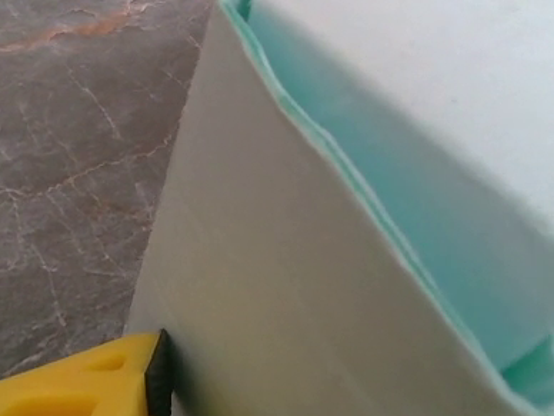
The end effector points straight at the paper box at pixel <443, 143> after shifting 0.6 inches to the right and 2.1 inches up.
